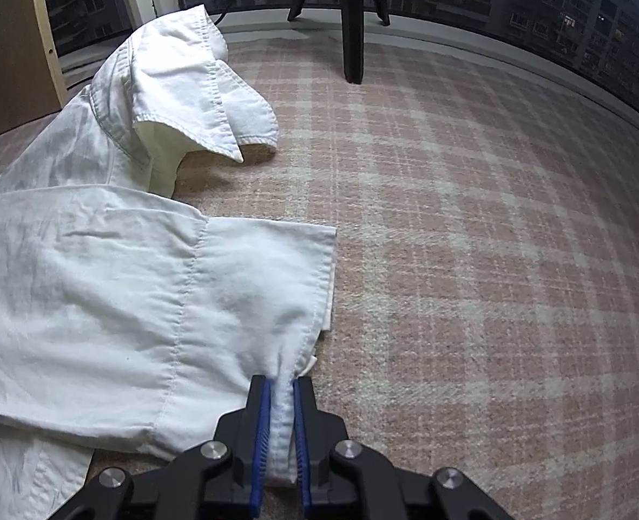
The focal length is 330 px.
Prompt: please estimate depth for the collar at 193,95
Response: 18.1 centimetres.

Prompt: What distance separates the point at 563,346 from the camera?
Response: 15.9 centimetres.

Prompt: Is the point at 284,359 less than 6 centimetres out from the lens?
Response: Nope.

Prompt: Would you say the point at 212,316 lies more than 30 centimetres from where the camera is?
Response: Nope.

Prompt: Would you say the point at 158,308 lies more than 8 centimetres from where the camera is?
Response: Yep.

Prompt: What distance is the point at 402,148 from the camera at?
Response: 23.0 centimetres.

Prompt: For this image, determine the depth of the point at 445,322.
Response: 16.3 centimetres.

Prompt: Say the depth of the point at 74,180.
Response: 16.1 centimetres.

